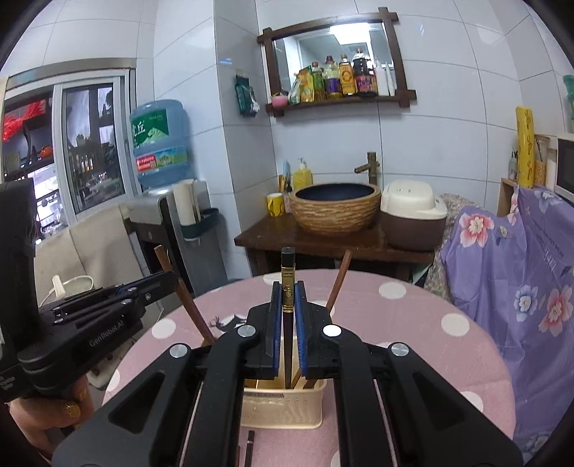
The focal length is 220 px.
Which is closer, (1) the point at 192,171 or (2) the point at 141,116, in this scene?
(2) the point at 141,116

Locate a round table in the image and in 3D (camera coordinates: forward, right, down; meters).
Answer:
[413,323], at (0.378, 0.262, 0.192)

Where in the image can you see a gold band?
[288, 284]

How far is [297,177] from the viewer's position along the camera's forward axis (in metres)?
1.13

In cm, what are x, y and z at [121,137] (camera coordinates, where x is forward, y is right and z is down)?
(82.3, -85.8, -48.6)

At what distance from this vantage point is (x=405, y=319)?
1.298 feet

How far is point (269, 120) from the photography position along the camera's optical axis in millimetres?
1131

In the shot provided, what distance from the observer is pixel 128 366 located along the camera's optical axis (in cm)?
32.0

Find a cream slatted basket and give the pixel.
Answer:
(283, 406)

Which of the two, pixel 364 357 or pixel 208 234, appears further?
pixel 208 234

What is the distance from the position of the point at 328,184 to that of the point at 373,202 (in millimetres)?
323

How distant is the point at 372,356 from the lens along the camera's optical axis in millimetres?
70

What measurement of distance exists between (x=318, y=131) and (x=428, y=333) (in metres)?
1.03

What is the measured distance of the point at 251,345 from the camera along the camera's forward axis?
0.07 meters

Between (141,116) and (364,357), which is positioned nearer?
(364,357)

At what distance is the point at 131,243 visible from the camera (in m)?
0.92

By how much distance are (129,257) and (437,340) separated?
1.25m

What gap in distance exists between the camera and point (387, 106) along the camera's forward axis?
0.86 m

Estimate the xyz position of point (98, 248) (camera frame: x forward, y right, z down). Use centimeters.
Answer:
(75.0, -88.7, 7.8)

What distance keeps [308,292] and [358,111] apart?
0.90 meters
